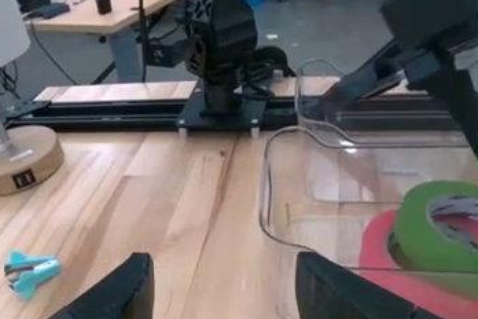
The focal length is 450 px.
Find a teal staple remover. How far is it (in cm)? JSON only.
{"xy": [29, 271], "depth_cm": 46.9}
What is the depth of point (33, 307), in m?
0.443
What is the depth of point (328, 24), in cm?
383.7
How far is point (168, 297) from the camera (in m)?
0.429
